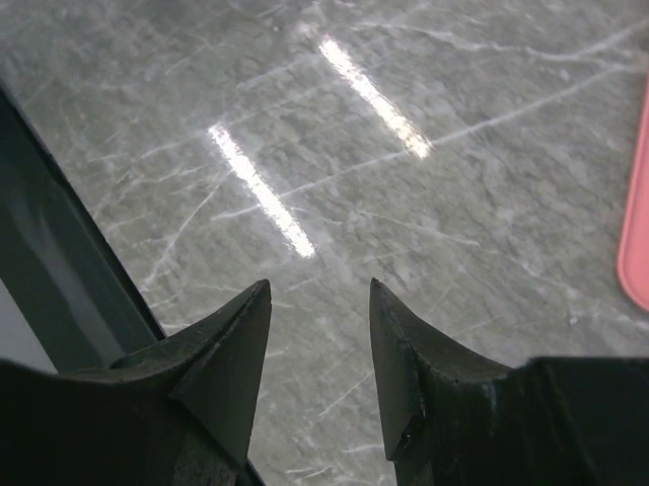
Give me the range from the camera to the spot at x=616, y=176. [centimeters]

27.2 cm, roughly.

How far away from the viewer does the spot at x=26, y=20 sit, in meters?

Around 0.419 m.

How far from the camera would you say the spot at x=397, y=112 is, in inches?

That's 12.3 in.

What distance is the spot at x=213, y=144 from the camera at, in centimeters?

Roughly 35.7 cm.

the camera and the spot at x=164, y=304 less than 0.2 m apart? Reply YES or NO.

NO.

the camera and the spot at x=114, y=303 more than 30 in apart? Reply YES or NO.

NO.

